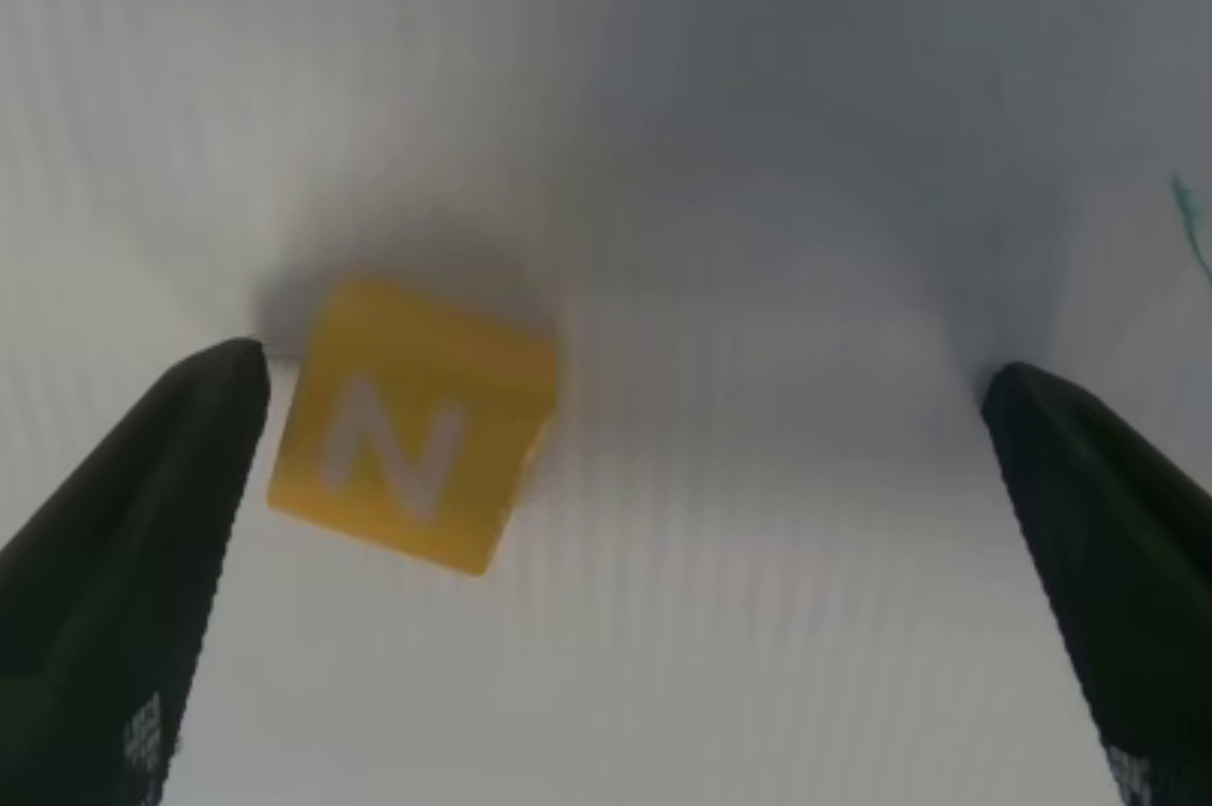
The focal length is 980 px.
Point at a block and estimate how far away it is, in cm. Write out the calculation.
Position in the image: (425, 389)
Edge pixels: (373, 540), (456, 308)
Span in the image = sqrt((456 - 373)^2 + (540 - 308)^2) = 246 px
True span ≈ 3.1 cm
Depth = focal length * true span / span in the image = 980 * 3.1 / 246 = 12.3 cm
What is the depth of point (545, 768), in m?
0.165
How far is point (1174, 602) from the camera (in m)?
0.088
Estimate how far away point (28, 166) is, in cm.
11.9
